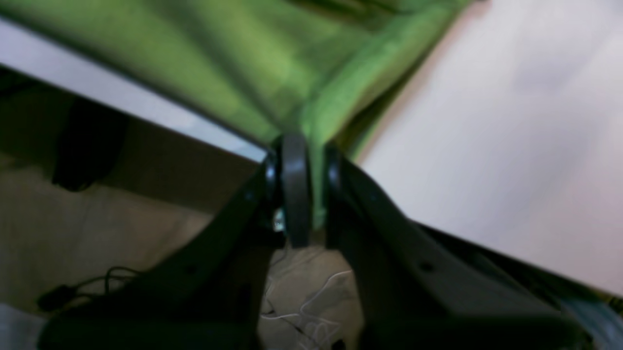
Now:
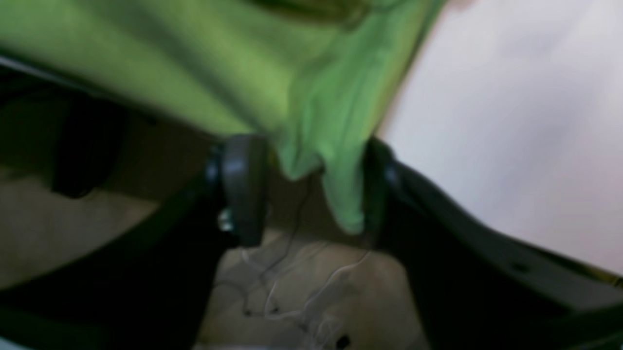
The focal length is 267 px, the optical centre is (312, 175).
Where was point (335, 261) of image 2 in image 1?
[333, 265]
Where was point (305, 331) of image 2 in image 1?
[302, 333]
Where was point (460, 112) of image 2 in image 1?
[478, 132]
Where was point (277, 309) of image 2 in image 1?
[273, 310]
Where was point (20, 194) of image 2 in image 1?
[21, 185]
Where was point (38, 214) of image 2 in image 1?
[38, 205]
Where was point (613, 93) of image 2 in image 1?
out of view
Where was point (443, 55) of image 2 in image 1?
[465, 76]
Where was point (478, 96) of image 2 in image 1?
[496, 117]
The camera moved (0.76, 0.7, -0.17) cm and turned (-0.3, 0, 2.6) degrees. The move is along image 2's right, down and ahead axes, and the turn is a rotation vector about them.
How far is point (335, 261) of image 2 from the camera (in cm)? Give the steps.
In image 1: (333, 265)
Lens distortion: small
Corrected for the turn = (333, 265) rotated by (0.3, 0, -2.6) degrees = (337, 262)
Shift in x = 337 - 335 = 2 px, too small to triangulate
Estimated depth ≈ 119.2 cm
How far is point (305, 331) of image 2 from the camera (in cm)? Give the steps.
In image 1: (302, 333)
Lens distortion: small
Corrected for the turn = (302, 333) rotated by (0.3, 0, -2.6) degrees = (309, 331)
Shift in x = 309 - 305 = 4 px, too small to triangulate
Estimated depth ≈ 134.1 cm
